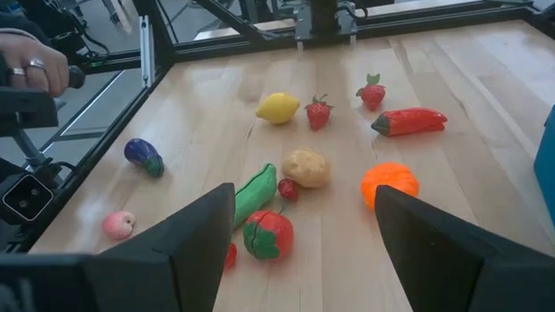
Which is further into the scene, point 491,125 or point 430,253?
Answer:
point 491,125
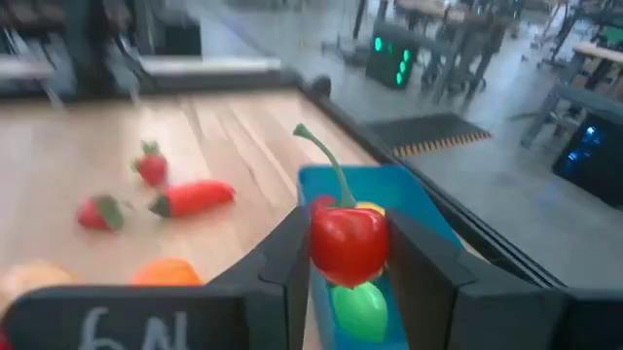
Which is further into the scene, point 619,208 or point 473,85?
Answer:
point 473,85
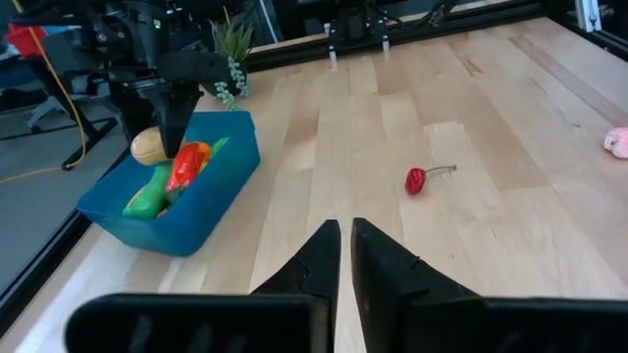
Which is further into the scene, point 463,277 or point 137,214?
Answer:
point 137,214
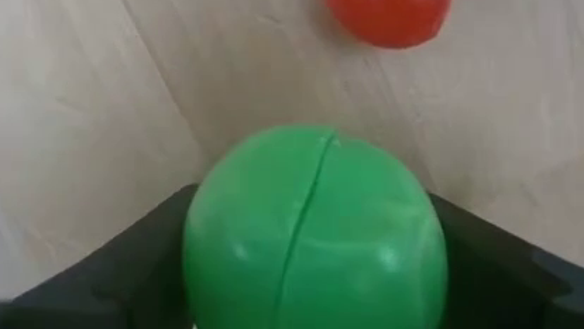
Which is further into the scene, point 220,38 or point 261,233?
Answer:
point 220,38
